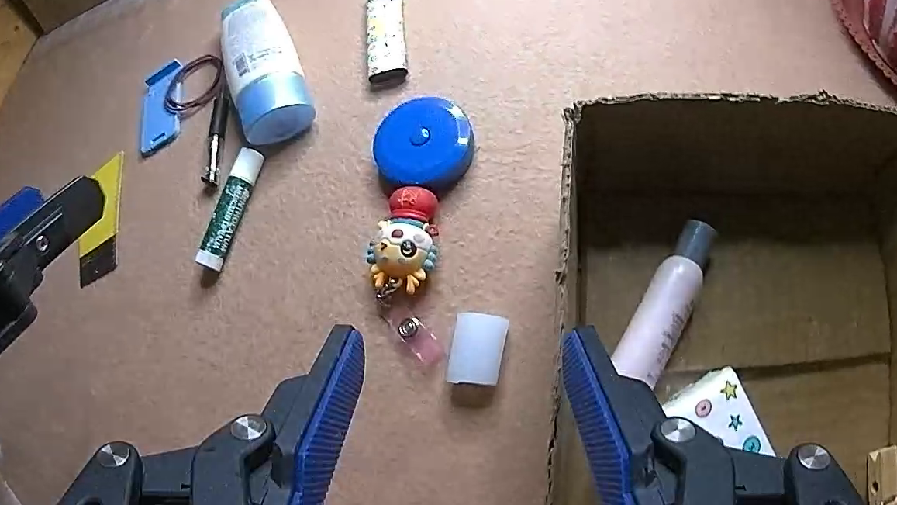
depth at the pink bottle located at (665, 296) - 16.3 cm
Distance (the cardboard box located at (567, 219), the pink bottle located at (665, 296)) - 5.6 cm
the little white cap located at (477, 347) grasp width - 2.1 cm
